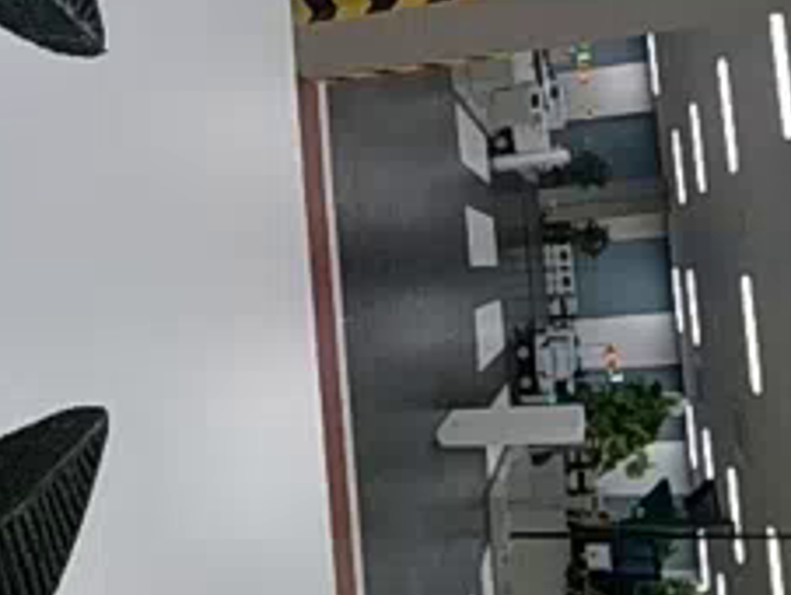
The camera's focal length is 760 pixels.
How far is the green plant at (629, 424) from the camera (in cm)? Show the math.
Actual size ≈ 92.2 cm
Edges: (626, 385), (634, 472)
Size in pixels = sqrt((634 - 626)^2 + (472 - 385)^2) = 87 px
Distance = focal length * actual size / size in pixels = 760 * 92.2 / 87 = 805.4 cm
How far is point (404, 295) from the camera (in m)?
4.428
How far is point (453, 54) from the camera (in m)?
2.856
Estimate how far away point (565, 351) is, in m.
9.100
